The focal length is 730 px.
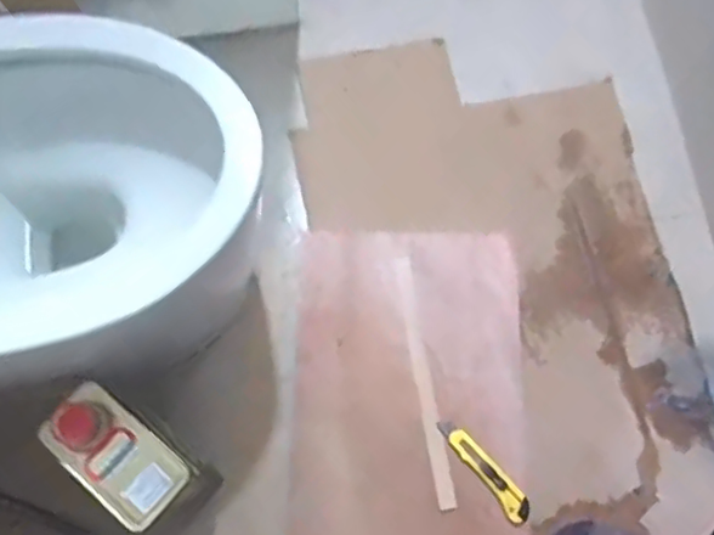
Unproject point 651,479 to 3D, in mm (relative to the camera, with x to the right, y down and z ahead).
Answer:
(409, 294, 1011)

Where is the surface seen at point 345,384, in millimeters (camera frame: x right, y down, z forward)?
(-16, 163, 1012)

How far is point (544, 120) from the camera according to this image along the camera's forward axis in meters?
1.150

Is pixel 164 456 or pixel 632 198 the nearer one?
pixel 164 456

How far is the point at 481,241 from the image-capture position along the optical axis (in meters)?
1.107

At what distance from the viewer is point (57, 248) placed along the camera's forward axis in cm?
96.0

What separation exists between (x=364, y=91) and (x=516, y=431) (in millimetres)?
578

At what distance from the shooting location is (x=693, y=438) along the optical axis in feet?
3.385

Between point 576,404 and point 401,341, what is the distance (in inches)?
10.45

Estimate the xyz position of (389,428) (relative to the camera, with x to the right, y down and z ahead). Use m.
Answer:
(0.044, 0.221, 1.000)

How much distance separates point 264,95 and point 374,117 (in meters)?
0.182

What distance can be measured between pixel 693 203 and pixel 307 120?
64.5 centimetres

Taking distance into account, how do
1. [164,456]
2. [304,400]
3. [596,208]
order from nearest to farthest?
[164,456]
[304,400]
[596,208]

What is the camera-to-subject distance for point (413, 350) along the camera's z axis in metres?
1.027

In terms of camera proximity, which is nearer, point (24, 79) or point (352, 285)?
point (24, 79)

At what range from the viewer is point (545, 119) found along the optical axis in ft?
3.772

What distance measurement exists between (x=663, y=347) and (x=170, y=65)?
786 millimetres

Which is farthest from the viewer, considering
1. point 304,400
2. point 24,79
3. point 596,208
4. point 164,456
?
point 596,208

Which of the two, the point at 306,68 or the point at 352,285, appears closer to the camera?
the point at 352,285

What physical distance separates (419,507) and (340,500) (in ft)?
0.349

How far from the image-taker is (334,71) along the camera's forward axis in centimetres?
118.4

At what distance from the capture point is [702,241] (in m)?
1.193

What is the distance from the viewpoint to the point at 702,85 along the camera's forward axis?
3.492 feet
